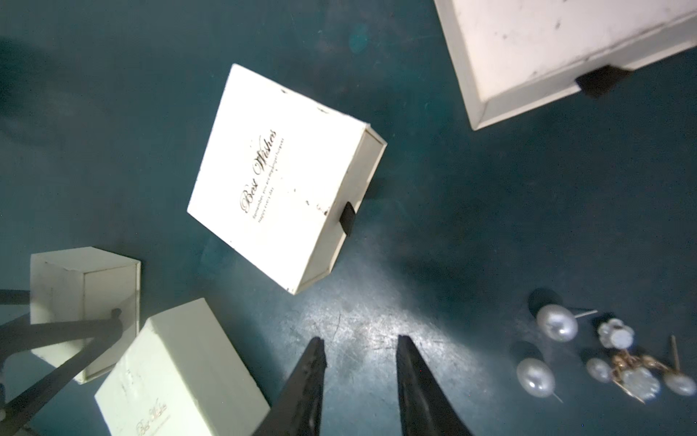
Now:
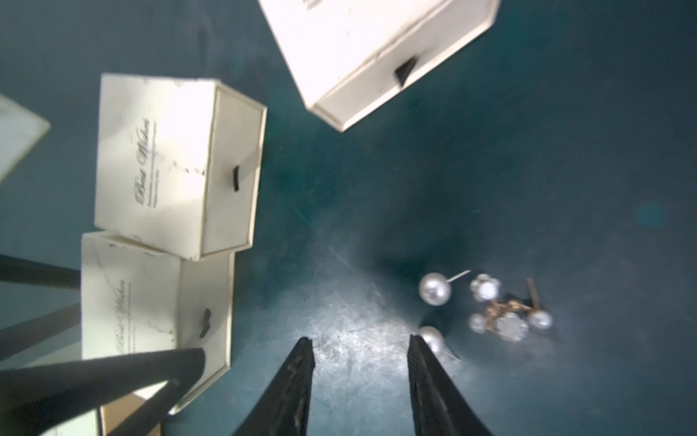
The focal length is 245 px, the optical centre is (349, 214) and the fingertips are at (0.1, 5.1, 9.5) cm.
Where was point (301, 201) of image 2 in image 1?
[407, 195]
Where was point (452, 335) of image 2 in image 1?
[560, 375]
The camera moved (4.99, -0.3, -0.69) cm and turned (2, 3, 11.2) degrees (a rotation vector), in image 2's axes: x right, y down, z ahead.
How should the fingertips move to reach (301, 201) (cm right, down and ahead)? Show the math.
In image 1: (407, 195)
Lens distortion: small
With the camera's turn undone = (407, 195) rotated by (-2, -3, -11.2) degrees = (390, 194)
Shift in x = 390 - 301 = 89 px
Pixels from centre = 390 - 349 = 41 px
Depth = (focal length × move right - pixels from centre × move ahead) / shift = (245 × 4.99 - 41 × (-0.69)) / 89 = (1222.55 - (-28.29)) / 89 = 1250.84 / 89 = 14.1 cm
Right of the camera = (x - centre x) × depth / focal length = (301 - 349) × 14.1 / 245 = -2.8 cm
Down from the camera = (y - centre y) × depth / focal length = (201 - 214) × 14.1 / 245 = -0.7 cm
From the fingertips = (right, down, depth) - fingertips = (-2.8, -0.7, 14.1) - (0.1, 5.1, 9.5) = (-2.9, -5.8, 4.6) cm
Between the fingers? no
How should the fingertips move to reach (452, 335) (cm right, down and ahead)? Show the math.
In image 1: (560, 375)
Lens distortion: small
With the camera's turn undone = (560, 375) rotated by (-2, -3, -11.2) degrees = (569, 338)
Shift in x = 569 - 452 = 117 px
Pixels from centre = 569 - 349 = 220 px
Depth = (focal length × move right - pixels from centre × move ahead) / shift = (245 × 4.99 - 220 × (-0.69)) / 117 = (1222.55 - (-151.8)) / 117 = 1374.35 / 117 = 11.7 cm
Right of the camera ≈ 4.9 cm
Down from the camera ≈ 5.4 cm
From the fingertips = (right, down, depth) - fingertips = (4.9, 5.4, 11.7) - (0.1, 5.1, 9.5) = (4.8, 0.3, 2.2) cm
Between the fingers? no
